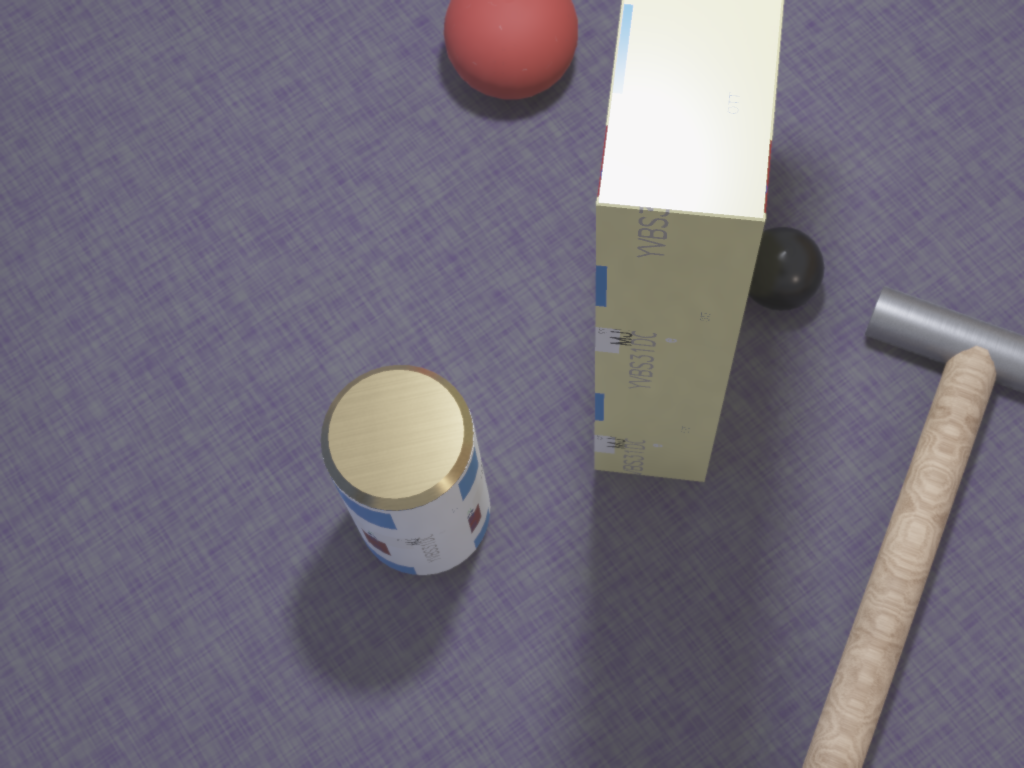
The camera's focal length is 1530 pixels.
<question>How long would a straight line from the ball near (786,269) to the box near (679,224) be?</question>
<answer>Approximately 26 cm.</answer>
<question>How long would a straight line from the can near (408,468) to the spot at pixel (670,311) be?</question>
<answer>Approximately 14 cm.</answer>
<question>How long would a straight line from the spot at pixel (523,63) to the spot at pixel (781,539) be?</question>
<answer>Approximately 28 cm.</answer>
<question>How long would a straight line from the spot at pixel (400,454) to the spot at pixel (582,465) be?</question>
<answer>Approximately 15 cm.</answer>
